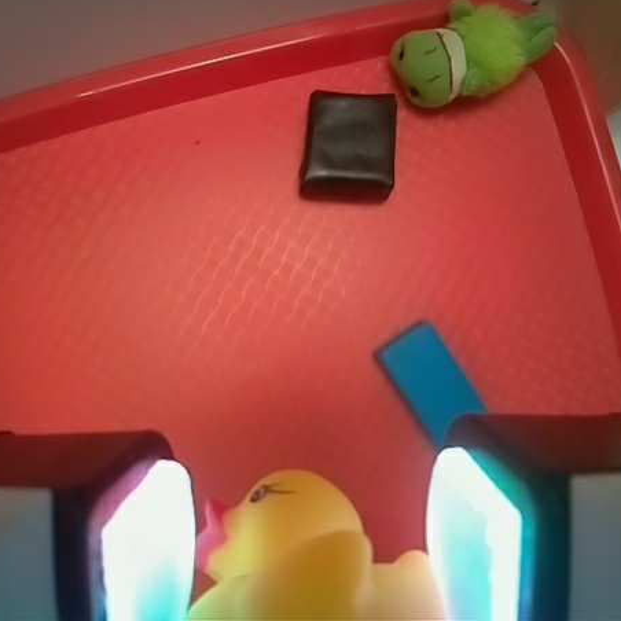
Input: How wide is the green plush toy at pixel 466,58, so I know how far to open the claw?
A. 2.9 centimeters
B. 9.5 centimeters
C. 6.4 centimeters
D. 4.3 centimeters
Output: D. 4.3 centimeters
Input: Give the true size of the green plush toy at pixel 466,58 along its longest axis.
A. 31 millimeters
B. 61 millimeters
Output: B. 61 millimeters
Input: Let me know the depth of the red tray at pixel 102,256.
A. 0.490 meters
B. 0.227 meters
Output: B. 0.227 meters
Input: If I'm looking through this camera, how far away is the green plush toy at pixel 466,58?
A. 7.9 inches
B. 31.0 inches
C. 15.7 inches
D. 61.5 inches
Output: A. 7.9 inches
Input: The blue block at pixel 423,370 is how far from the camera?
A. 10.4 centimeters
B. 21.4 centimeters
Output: B. 21.4 centimeters
